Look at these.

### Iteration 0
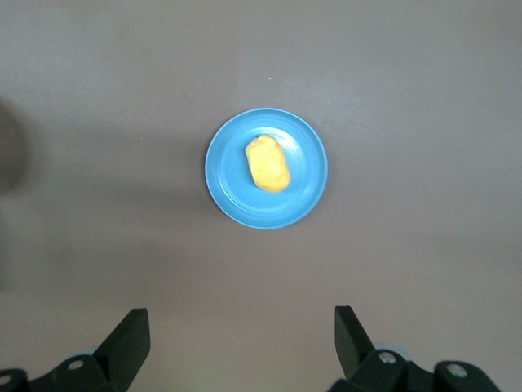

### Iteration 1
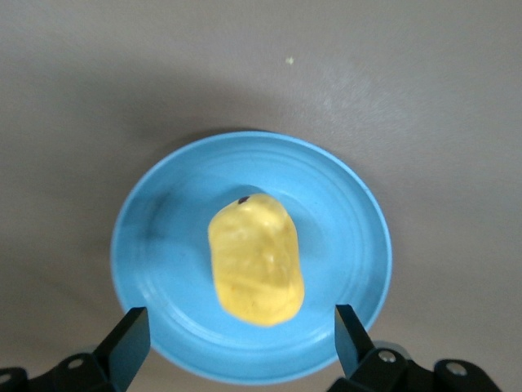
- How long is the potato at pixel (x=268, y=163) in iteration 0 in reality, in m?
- 0.090 metres
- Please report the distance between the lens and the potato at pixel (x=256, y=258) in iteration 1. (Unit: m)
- 0.192 metres
